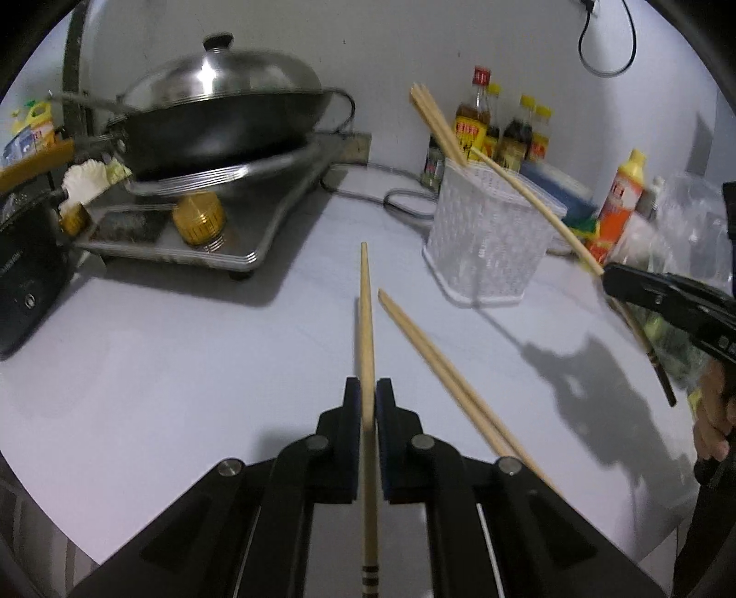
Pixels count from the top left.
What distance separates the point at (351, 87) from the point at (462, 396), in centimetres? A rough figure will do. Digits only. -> 59
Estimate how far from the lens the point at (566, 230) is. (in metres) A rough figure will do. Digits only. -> 0.14
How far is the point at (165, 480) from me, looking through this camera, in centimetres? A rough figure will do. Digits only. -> 12
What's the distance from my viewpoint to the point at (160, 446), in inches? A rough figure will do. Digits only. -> 5
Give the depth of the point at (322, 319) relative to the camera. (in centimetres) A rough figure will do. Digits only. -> 23
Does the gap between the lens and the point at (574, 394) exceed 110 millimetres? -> Yes
